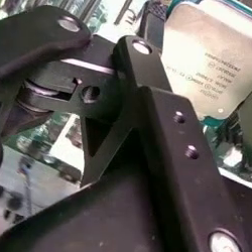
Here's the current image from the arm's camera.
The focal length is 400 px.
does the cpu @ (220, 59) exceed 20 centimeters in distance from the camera no
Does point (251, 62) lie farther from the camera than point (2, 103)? yes
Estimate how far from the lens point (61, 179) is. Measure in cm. 28.3
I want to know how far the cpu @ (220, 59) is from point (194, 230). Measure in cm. 9.3
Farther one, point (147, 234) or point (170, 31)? point (170, 31)
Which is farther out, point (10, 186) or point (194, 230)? point (10, 186)
